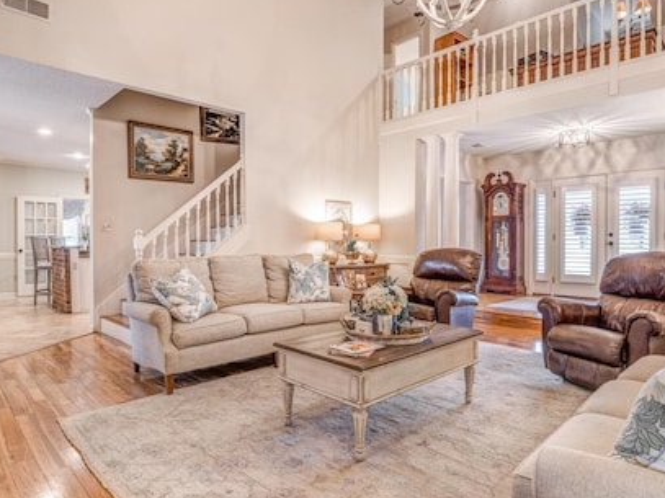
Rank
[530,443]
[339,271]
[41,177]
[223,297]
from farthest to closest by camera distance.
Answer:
[41,177]
[339,271]
[223,297]
[530,443]

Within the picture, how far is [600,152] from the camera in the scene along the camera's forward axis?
731 centimetres

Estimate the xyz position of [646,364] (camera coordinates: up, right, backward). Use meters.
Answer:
(-0.58, 1.57, -2.30)

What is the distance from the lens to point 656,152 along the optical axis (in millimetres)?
6805

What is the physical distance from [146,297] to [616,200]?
23.0ft

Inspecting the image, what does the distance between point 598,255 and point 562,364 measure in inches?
190

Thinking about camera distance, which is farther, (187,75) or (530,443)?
(187,75)

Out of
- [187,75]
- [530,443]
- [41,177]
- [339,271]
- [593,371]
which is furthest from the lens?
[41,177]

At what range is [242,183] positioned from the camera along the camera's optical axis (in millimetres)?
5556

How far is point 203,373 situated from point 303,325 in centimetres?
93

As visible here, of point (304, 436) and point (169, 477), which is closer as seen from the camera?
point (169, 477)

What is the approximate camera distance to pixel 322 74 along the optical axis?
6.39 meters

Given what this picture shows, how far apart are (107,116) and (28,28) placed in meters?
1.54

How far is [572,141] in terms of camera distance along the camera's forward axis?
19.8ft

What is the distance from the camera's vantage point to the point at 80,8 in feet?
13.4

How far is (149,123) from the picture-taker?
18.6 feet

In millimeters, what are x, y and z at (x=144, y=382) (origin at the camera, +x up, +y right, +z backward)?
(-1035, -1458, -3497)

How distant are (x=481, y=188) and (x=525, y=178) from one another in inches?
29.6

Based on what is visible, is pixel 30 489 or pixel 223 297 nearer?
pixel 30 489

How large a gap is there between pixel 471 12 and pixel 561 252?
5105mm

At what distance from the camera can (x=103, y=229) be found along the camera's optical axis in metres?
5.28

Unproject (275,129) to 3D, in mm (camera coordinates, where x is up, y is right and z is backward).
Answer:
(1542, -744, -5825)

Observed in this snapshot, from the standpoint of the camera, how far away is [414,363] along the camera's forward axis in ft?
8.52
